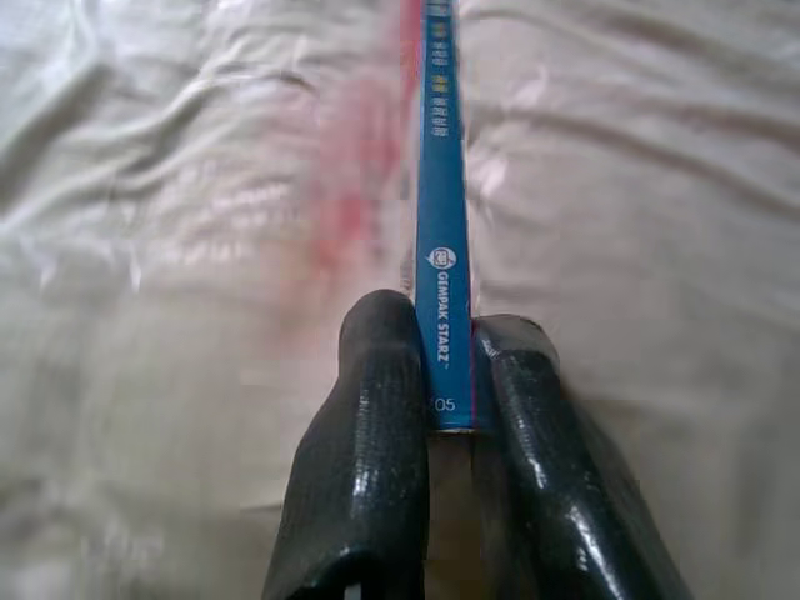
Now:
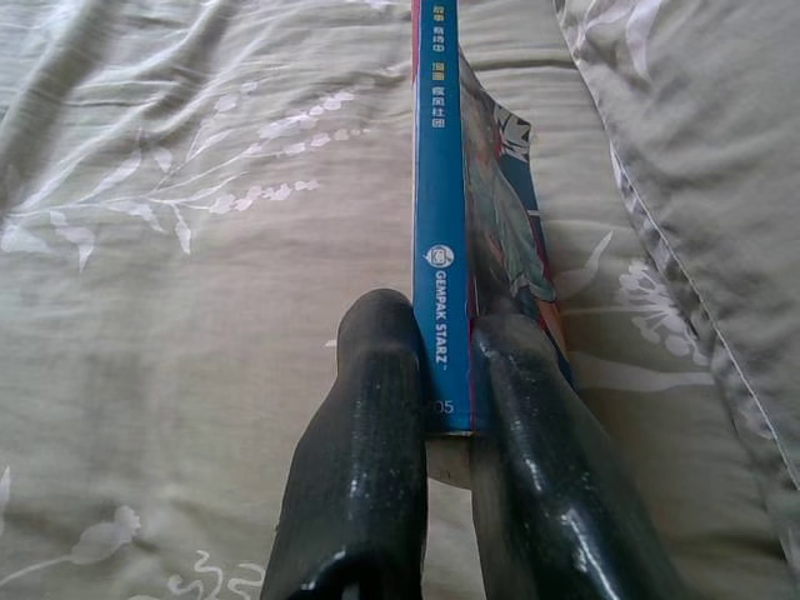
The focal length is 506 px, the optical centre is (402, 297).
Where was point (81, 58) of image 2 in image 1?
[69, 116]
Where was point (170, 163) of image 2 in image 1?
[134, 214]
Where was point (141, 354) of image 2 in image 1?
[84, 366]
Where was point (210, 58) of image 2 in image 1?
[181, 136]
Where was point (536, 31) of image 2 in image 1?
hidden
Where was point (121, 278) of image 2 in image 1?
[76, 303]
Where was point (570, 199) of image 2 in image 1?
hidden
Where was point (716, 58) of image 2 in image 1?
[528, 218]
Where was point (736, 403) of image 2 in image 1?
hidden
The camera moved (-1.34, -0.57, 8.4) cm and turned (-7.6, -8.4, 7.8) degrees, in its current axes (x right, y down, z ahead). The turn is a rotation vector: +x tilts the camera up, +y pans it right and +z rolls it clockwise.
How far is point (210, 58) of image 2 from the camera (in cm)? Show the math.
Same point in image 1: (181, 136)
Lens distortion: small
Corrected for the turn = (181, 136) rotated by (7.6, 8.4, -7.8) degrees = (233, 97)
Shift in y = 97 − 58 = 39 px
Pixels from centre = 97 − 297 = -200 px
Depth = (focal length × move down − pixels from centre × move ahead) ÷ shift = (506 × (-0.57) − (-200) × 8.4) ÷ 39 = (-288.42 − (-1680)) ÷ 39 = 1391.58 ÷ 39 = 35.7 cm
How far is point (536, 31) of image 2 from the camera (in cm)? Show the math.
Same point in image 1: hidden, so can't triangulate
Depth ≈ 33.0 cm
